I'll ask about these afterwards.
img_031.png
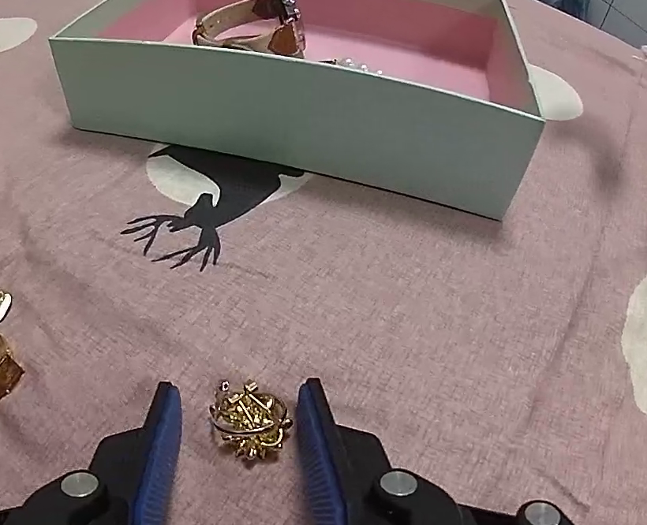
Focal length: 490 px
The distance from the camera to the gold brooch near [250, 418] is 11.9 cm.
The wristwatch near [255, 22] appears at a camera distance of 27.4 cm.
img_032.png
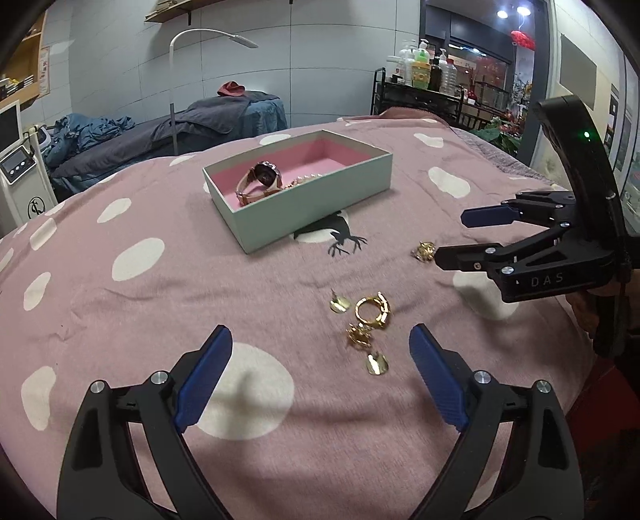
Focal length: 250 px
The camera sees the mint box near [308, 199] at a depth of 23.4 cm.
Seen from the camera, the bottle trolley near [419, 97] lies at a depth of 76.7 cm.
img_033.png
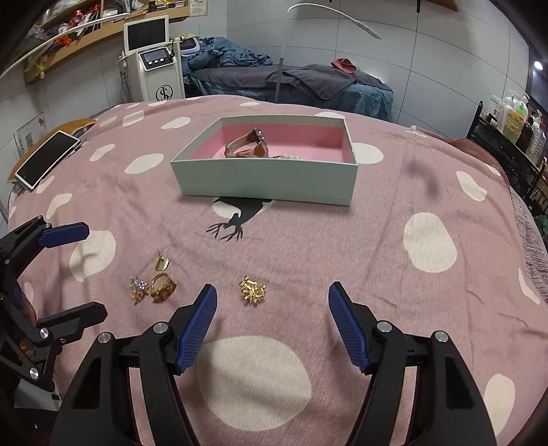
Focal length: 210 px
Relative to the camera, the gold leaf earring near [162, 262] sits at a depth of 16.7 cm.
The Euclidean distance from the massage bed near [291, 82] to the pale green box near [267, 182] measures 79.9 cm.
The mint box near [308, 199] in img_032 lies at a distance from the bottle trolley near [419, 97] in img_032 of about 89.0 cm.
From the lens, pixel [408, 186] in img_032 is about 29.8 cm away.
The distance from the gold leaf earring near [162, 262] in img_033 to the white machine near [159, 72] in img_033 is 150.8 cm.
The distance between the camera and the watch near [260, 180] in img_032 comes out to 31.7 cm.
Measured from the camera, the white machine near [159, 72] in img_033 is 95.6 cm away.
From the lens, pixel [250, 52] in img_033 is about 129.0 cm away.
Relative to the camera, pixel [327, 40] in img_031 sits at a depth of 27.2 cm.
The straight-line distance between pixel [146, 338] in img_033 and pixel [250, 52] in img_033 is 197.7 cm.
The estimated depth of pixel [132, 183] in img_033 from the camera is 24.7 cm.
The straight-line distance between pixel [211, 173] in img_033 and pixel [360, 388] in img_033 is 22.5 cm.
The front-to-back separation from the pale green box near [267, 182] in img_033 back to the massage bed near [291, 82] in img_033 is 53.4 cm.
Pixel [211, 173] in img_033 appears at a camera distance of 20.8 cm.
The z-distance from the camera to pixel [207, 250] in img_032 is 22.4 cm.
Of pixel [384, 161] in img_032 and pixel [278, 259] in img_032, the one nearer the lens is pixel [278, 259] in img_032.
